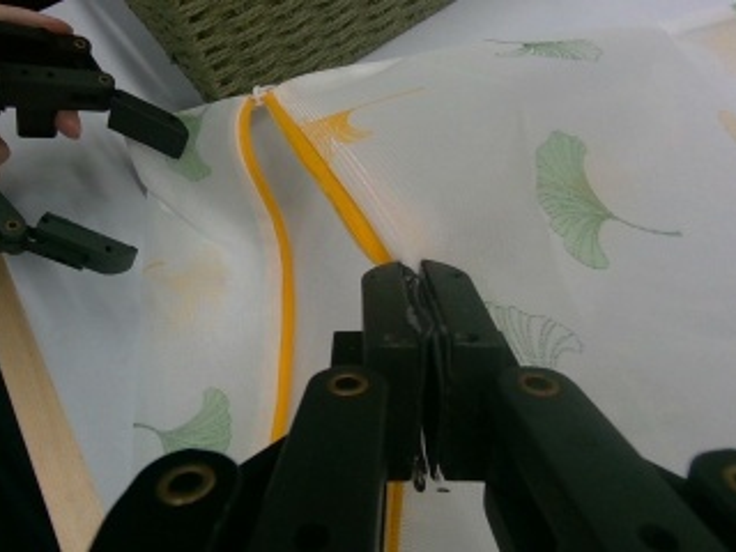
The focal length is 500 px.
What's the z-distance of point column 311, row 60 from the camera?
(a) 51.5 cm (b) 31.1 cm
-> (b) 31.1 cm
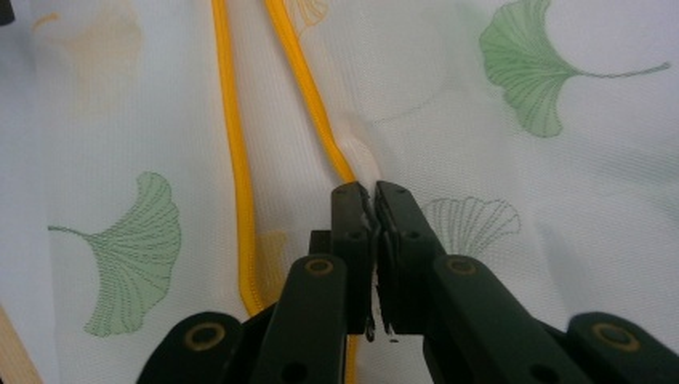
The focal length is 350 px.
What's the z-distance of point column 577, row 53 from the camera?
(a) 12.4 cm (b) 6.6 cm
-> (a) 12.4 cm
